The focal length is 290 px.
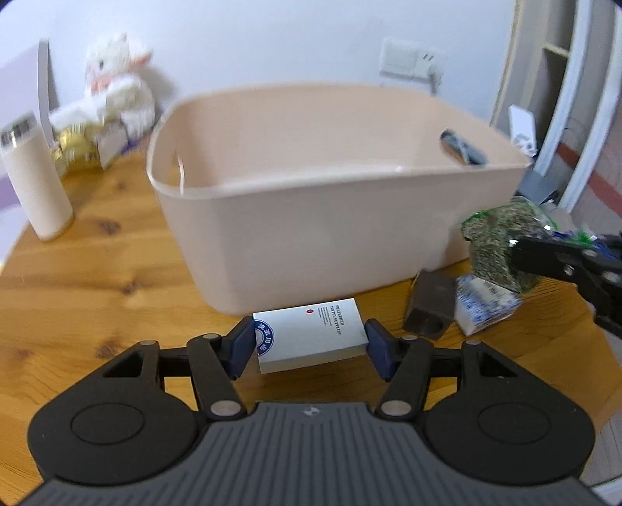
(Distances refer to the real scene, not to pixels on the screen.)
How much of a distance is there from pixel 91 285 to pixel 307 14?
1.994ft

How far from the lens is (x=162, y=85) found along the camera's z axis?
49.1cm

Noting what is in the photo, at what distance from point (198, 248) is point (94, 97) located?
0.476 meters

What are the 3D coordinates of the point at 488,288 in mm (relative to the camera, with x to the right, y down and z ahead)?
(148, 30, 210)

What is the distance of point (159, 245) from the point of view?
256mm

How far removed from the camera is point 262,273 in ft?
0.530

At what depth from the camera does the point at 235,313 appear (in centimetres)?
19.0

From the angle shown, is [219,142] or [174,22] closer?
[219,142]

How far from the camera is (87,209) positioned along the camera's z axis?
0.969 ft

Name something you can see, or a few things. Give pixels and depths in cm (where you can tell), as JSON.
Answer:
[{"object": "wooden table", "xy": [97, 273], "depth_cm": 22.5}, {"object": "brown block", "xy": [430, 308], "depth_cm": 18.4}, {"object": "cream thermos", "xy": [33, 183]}, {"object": "blue-white packet", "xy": [486, 308], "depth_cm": 19.6}, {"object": "bag", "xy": [502, 245], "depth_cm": 13.8}, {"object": "white plush toy", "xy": [117, 90], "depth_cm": 36.6}]

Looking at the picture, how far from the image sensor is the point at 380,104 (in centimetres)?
31.3

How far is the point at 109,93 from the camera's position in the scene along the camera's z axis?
0.358 m

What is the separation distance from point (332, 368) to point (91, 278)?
0.774 feet

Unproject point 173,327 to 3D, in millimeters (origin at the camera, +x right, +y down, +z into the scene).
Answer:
(-104, 56, 196)

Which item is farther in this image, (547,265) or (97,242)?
(97,242)

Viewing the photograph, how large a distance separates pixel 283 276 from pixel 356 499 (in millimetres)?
138

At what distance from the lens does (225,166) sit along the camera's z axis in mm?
304

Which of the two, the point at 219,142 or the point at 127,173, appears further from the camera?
the point at 127,173
